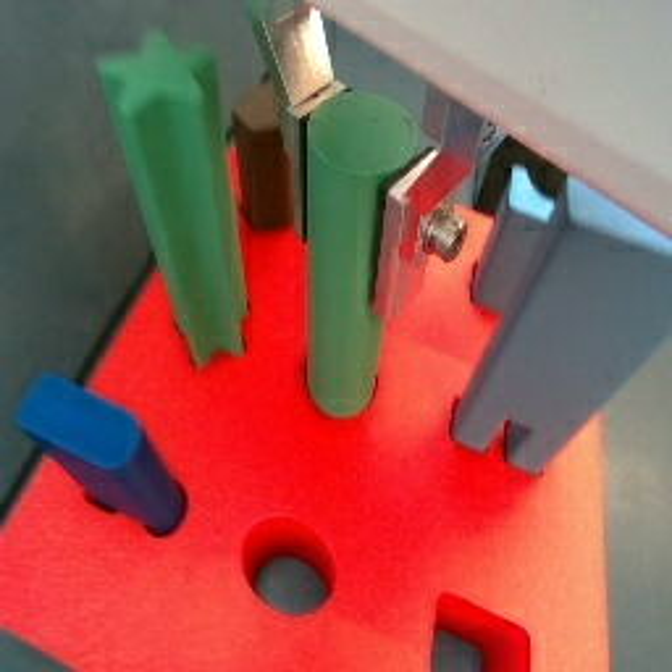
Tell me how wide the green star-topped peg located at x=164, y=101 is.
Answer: Roughly 30 mm.
